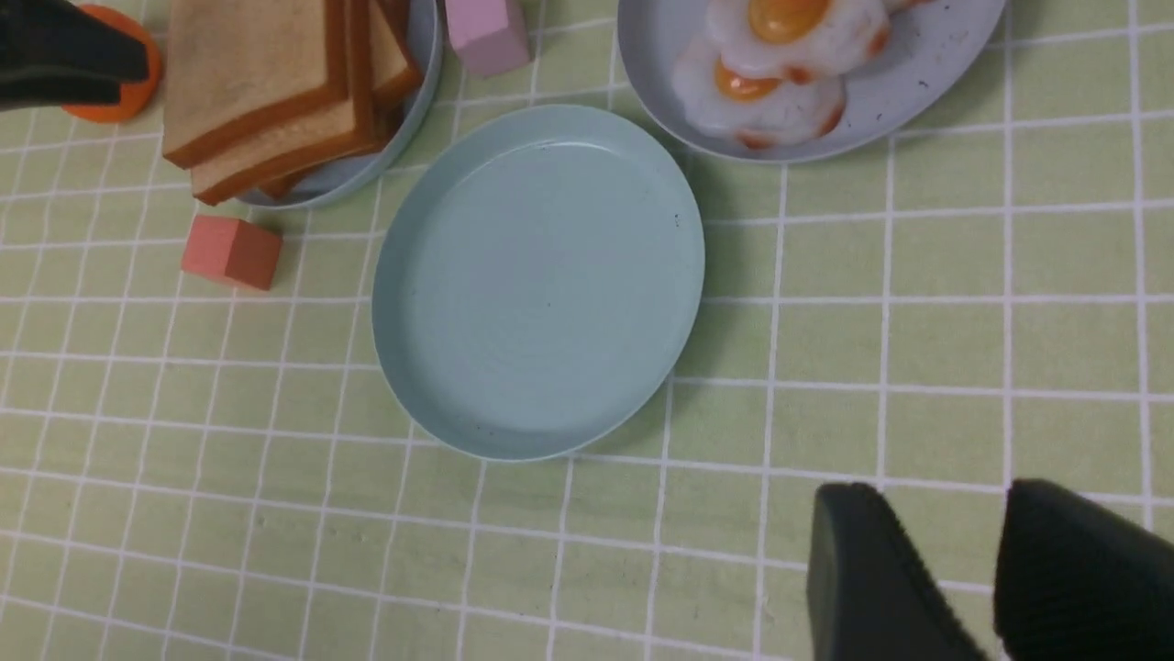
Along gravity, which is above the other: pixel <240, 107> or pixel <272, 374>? pixel <240, 107>
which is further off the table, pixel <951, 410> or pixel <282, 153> pixel <282, 153>
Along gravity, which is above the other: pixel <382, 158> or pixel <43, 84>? pixel <43, 84>
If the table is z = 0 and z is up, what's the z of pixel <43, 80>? 14.1 cm
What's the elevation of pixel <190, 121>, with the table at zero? 6.8 cm
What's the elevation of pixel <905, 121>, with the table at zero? 1.8 cm
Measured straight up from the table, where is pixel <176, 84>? 6.8 cm
